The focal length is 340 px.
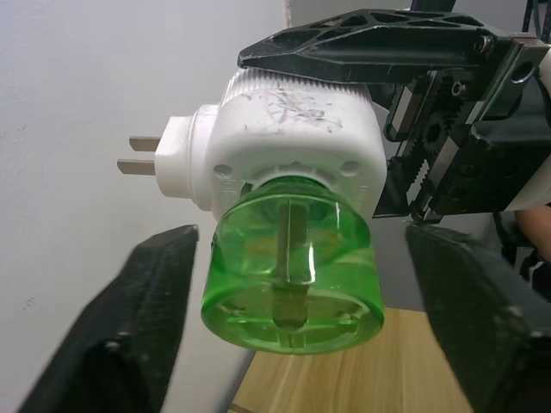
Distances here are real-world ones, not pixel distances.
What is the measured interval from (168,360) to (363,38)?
9.7 centimetres

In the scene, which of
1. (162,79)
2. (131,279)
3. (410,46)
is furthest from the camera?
(162,79)

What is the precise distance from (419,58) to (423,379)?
41.7 centimetres

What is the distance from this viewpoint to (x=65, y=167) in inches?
8.66

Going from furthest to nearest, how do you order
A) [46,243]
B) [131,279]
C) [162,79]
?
[162,79], [46,243], [131,279]

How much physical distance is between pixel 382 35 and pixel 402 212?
0.068 metres

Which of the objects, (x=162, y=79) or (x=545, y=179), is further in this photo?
(x=162, y=79)

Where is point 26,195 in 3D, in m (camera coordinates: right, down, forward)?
(-0.145, -0.006, 0.195)

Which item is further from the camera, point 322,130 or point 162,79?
point 162,79

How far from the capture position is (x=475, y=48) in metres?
0.096

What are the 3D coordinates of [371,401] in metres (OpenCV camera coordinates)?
(0.110, 0.224, 0.382)

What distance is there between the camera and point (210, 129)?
0.315 ft

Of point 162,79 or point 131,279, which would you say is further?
point 162,79

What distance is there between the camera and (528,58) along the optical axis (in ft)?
0.301

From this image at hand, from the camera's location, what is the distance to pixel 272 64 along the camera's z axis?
3.75 inches

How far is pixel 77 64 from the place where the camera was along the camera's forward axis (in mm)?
231

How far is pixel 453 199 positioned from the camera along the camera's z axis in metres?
0.119

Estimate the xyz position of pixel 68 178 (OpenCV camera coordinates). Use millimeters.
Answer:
(-136, -18, 221)

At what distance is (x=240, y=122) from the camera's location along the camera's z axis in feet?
0.284

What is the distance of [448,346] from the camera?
0.261 ft

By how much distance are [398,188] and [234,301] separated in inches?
3.49

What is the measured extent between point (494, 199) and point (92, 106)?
253 millimetres
